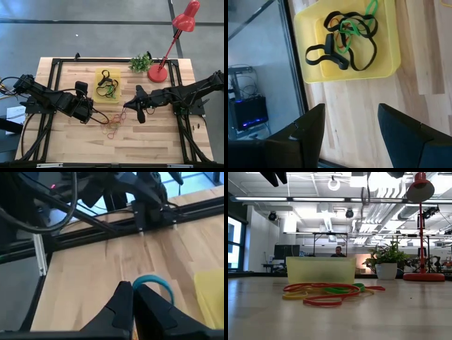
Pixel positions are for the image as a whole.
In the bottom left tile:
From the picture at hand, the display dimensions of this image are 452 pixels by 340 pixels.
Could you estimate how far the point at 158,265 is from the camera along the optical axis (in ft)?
1.678

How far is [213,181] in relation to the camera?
246.5 cm

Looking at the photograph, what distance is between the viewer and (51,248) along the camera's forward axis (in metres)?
0.676

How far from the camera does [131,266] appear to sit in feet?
1.755

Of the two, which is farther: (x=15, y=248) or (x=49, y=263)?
(x=15, y=248)

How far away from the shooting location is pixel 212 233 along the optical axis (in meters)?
0.551

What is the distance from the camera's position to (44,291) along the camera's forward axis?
547mm

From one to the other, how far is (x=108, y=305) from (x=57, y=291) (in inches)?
19.19

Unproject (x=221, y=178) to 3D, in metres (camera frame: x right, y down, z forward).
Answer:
(1.439, -1.018, 2.515)

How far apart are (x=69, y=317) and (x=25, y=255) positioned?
1.156ft

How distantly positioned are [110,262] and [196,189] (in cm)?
224.7

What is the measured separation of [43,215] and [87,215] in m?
0.136

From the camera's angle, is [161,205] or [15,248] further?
[15,248]

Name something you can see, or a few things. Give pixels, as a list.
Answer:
- blue rubber band (154, 284)

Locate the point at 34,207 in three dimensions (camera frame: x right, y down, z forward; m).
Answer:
(-0.227, -0.143, 0.582)

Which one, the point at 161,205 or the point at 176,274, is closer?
the point at 176,274

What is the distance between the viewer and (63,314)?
47.0cm

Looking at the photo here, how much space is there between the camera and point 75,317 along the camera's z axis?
17.91 inches
